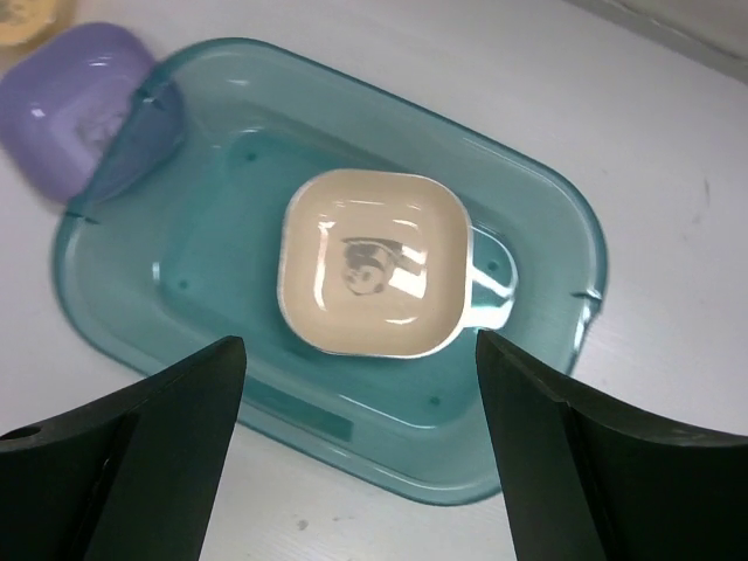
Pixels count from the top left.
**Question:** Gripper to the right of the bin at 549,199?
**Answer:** no

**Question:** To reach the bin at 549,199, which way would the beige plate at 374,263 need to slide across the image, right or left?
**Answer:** right

